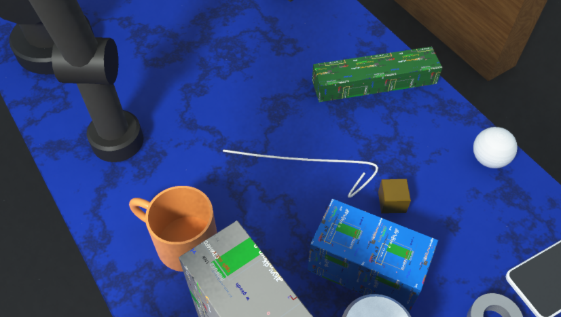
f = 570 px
Verify: the ball at <495, 147> has smaller depth from the camera than the box at <370, 254>. Answer yes or no. Answer: no
Verify: the block at <394, 195> has smaller depth from the camera than the spot at pixel <48, 252>. Answer yes or no. Answer: yes
Verify: the mug at <176, 221> has smaller depth from the camera than the spot at pixel <364, 259>. Answer yes or no. Answer: no
Verify: the spot at pixel <430, 168> has smaller depth from the camera than the spot at pixel <379, 7>. Answer yes or no. Answer: yes
Verify: the spot at pixel <240, 288> has smaller depth from the camera than the spot at pixel <407, 244>. Answer yes or no. Answer: yes
